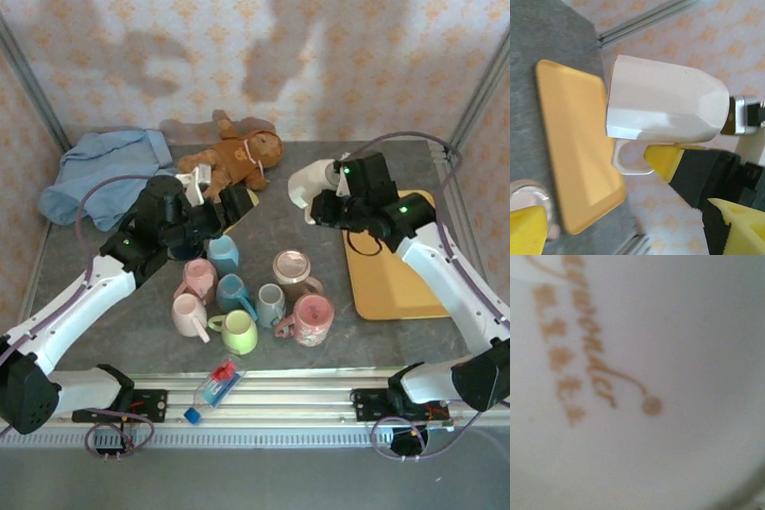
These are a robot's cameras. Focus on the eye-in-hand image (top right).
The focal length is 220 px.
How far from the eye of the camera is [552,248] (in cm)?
39.7

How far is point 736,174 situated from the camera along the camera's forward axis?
0.215 m

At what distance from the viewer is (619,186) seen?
0.661m

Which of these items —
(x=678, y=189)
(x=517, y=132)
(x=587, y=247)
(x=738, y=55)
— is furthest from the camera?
(x=738, y=55)

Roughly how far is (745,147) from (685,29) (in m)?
0.602

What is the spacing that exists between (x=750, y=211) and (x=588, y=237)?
19.39 inches

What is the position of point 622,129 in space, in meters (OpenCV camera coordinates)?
(-0.014, 0.001, 0.206)

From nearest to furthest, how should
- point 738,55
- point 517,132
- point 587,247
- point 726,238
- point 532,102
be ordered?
point 726,238 < point 517,132 < point 532,102 < point 587,247 < point 738,55

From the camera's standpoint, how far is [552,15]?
1.807 feet

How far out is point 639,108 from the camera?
194 mm

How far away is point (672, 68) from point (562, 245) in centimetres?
40.1

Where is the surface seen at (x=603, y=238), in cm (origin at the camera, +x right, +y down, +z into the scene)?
(-8.6, 27.6, 54.0)

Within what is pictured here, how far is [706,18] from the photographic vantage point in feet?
2.312

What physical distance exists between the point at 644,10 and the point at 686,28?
0.502ft

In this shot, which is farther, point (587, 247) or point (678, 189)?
point (587, 247)

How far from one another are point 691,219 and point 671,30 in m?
0.620

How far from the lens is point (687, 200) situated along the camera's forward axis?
20.9 cm

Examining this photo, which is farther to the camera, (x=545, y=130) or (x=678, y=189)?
(x=545, y=130)

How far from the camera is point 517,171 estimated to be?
365 mm

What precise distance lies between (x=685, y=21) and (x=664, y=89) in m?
0.633

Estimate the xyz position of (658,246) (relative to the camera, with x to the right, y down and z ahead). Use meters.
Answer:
(0.071, 0.407, 0.750)

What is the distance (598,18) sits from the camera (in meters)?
0.726

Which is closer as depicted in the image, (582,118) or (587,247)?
(587,247)
